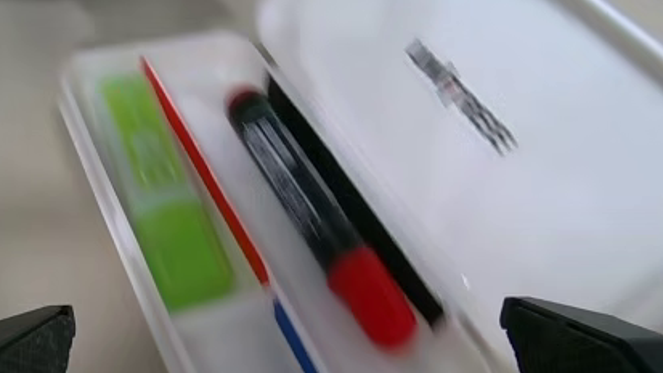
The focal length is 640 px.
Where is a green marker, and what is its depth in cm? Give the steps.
Location: (175, 233)
Edge pixels: (125, 204), (188, 177)
Apparent size = sqrt((188 - 125)^2 + (204 - 177)^2) = 69 px
Actual size: about 2.5 cm
Distance = focal length * actual size / apparent size = 640 * 2.5 / 69 = 23.2 cm
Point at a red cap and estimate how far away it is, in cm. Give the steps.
Location: (357, 277)
Edge pixels: (342, 255), (403, 344)
Apparent size = sqrt((403 - 342)^2 + (344 - 255)^2) = 108 px
Actual size: about 3.5 cm
Distance = focal length * actual size / apparent size = 640 * 3.5 / 108 = 20.7 cm
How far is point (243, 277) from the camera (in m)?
0.217
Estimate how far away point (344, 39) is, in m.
0.274
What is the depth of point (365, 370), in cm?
20.3
